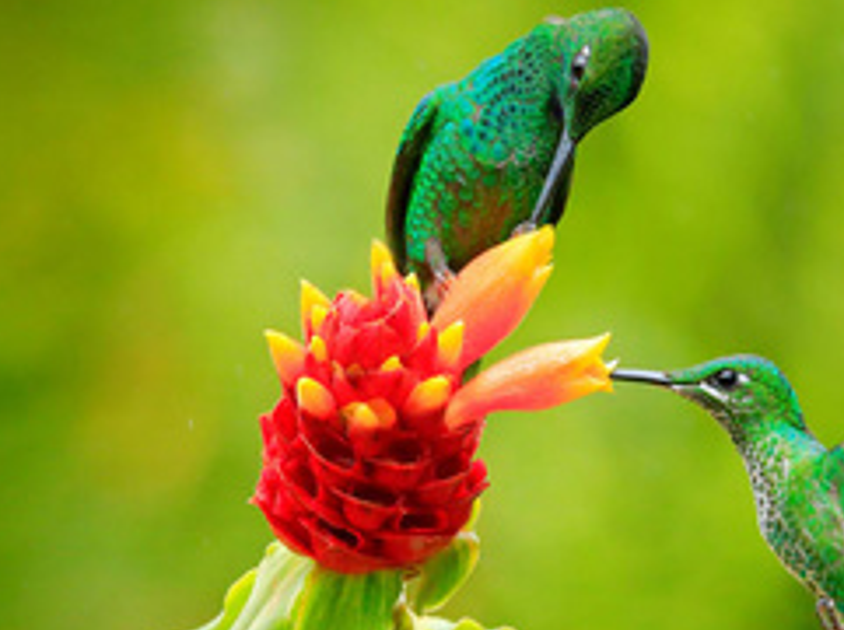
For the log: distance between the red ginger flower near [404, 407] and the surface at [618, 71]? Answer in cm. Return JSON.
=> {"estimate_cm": 11}
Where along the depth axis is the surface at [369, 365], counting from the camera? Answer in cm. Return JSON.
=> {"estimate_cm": 52}
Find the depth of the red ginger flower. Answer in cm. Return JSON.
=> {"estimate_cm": 52}
